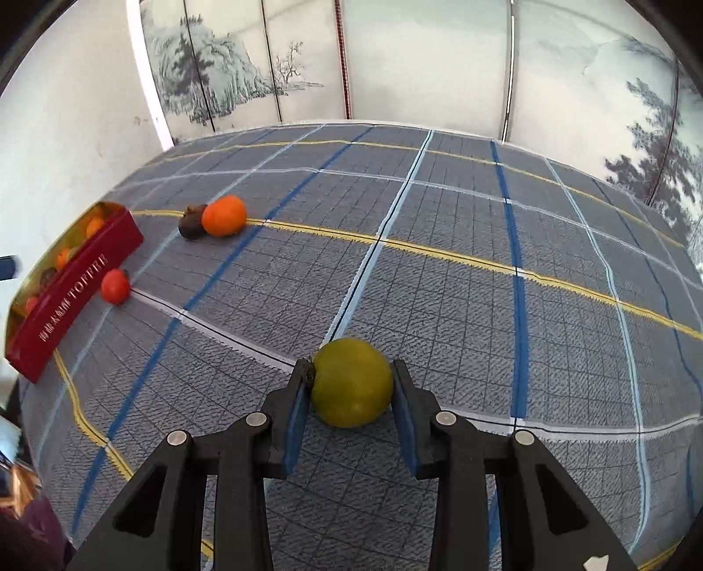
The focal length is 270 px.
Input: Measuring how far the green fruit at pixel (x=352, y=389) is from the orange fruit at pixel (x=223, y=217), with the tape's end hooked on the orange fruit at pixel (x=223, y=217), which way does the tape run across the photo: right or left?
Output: Right
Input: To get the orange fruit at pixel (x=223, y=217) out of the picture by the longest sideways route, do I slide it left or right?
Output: Right
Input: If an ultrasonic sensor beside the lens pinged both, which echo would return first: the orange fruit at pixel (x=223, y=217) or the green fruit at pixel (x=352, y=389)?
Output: The green fruit
